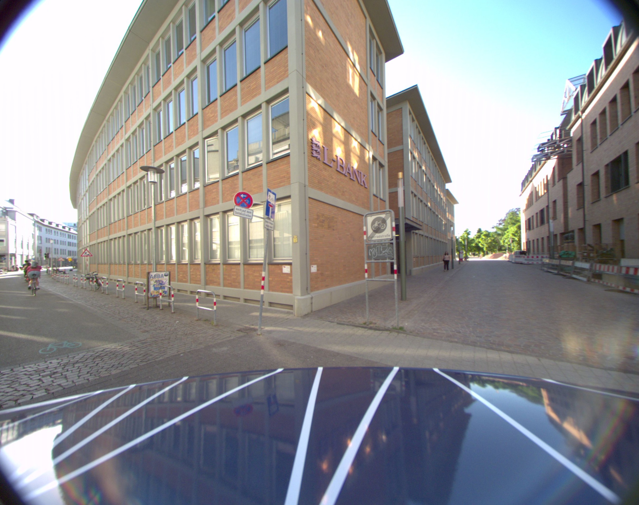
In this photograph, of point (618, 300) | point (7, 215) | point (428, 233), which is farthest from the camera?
point (7, 215)

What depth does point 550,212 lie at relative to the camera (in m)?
26.3

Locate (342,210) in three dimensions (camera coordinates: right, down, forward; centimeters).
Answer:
(79, -167, 837)

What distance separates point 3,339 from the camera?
16.6 ft

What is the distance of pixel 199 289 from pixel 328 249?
584 cm

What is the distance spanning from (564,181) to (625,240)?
13.1 m

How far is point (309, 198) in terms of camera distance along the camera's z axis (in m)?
6.70

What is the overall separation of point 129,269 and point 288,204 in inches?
573

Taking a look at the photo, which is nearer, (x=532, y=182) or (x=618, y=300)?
(x=618, y=300)

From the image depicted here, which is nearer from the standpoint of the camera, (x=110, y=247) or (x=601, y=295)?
(x=601, y=295)

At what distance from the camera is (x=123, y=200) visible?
1601cm

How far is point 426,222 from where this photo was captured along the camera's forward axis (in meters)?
22.8

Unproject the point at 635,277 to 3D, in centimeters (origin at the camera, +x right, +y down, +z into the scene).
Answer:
(1096, 76, 781)

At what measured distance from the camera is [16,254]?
173ft

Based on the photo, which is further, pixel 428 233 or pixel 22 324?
pixel 428 233

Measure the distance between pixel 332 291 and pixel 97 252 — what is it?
2607cm

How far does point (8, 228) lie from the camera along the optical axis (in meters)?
51.9

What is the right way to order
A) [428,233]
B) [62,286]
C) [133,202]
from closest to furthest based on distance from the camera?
[133,202] < [62,286] < [428,233]

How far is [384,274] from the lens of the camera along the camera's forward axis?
40.1ft

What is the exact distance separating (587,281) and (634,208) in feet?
16.6

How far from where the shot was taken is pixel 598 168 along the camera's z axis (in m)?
15.7

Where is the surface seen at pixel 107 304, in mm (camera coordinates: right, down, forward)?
(-8679, 2024, 9132)

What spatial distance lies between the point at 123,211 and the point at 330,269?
55.7 feet
